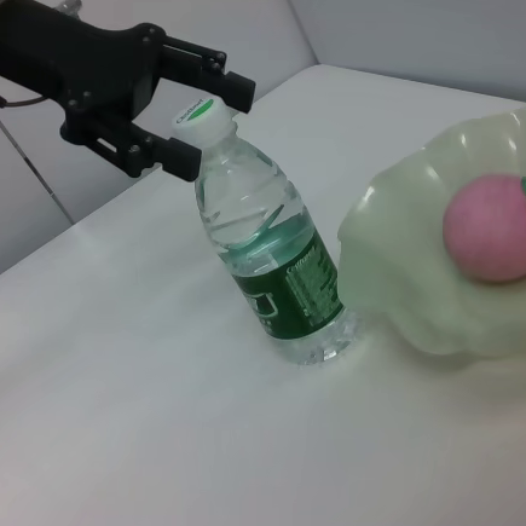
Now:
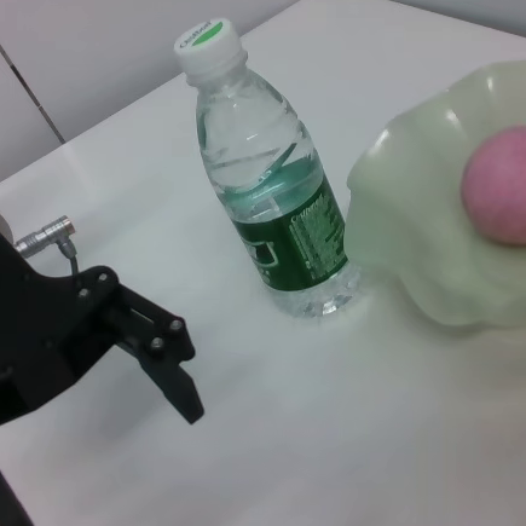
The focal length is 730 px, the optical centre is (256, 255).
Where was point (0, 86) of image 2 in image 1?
[12, 175]
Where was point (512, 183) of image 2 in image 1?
[487, 224]
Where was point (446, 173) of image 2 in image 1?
[430, 222]
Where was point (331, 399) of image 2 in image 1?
[337, 438]
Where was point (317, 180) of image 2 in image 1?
[309, 234]
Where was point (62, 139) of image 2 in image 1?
[72, 221]
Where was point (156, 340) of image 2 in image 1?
moved
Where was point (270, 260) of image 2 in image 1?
[270, 311]
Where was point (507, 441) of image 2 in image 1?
[502, 462]
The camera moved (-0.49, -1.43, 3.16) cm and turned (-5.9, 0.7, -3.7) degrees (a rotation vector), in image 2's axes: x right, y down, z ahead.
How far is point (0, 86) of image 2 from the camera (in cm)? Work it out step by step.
In image 1: (12, 175)
Lens distortion: small
With the camera's turn undone = (12, 175) rotated by (5.9, -0.7, 3.7) degrees = (6, 81)
Shift in x = 6 - 0 = 6 px, too small to triangulate
Depth ~ 76.2 cm
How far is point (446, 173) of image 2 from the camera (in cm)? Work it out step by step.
In image 1: (430, 222)
Lens distortion: small
With the camera's turn undone = (430, 222) rotated by (5.9, -0.7, 3.7) degrees = (426, 157)
Shift in x = 426 - 446 = -20 px
Pixels from centre = 426 - 256 = 170 px
Depth = (focal length * move right - pixels from centre * move ahead) / shift = (730 * (-0.49) - 170 * 3.16) / (-20) = (-357.7 - 537.2) / (-20) = -894.9 / (-20) = 44.7 cm
